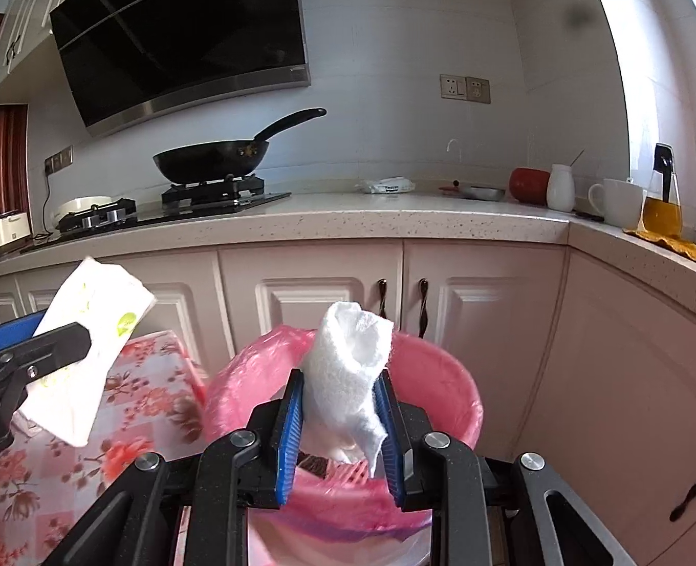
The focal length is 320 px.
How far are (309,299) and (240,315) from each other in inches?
5.03

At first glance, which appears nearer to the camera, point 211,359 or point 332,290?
point 332,290

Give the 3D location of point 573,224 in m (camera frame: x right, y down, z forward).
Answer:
(0.359, -0.098, 0.403)

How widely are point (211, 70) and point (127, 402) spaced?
946 millimetres

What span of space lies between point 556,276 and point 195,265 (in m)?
0.624

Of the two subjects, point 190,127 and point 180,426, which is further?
point 190,127

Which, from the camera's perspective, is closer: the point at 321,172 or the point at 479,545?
the point at 479,545

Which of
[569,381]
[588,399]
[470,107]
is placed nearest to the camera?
[588,399]

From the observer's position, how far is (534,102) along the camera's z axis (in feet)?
2.643

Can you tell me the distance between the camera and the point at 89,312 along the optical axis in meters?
0.115

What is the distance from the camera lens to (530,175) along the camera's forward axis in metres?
0.707

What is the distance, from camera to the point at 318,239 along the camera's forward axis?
467mm

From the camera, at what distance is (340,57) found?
85.1 centimetres

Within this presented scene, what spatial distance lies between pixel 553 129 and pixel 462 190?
1.368 feet

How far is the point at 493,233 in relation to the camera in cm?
43.0

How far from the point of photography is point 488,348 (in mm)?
526

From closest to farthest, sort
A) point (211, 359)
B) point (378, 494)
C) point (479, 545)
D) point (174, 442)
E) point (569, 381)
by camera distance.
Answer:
point (479, 545) → point (378, 494) → point (174, 442) → point (569, 381) → point (211, 359)

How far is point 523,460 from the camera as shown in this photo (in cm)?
6.3

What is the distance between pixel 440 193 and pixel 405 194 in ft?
0.436

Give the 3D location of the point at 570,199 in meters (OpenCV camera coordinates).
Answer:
(0.519, -0.202, 0.584)

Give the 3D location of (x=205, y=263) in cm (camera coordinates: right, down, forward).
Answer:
(-23.7, -3.5, 49.1)

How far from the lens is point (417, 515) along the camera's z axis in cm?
18.7

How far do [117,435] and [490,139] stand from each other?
3.941 feet
